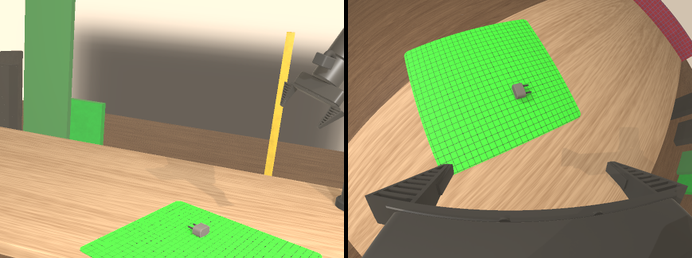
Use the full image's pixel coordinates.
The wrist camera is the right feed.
Roughly how far is the spot at pixel column 484, row 198 from the charger at column 520, row 91 in the actual scene (centimeters)?
About 25.5 centimetres.
Calculate the distance from the spot at pixel column 619, row 69 to the spot at pixel column 352, row 151. Report lengths in centimeters.
About 86.1 centimetres.
How far off is the spot at pixel column 352, row 151 from whoever took this picture (centimeters)?
About 29.4 centimetres.
What depth would a depth sensor at the camera report for the spot at pixel column 619, row 69 (centimeters)?
About 55.2 centimetres.
the depth at the charger at column 520, row 91 (centimeters)?
About 40.7 centimetres.
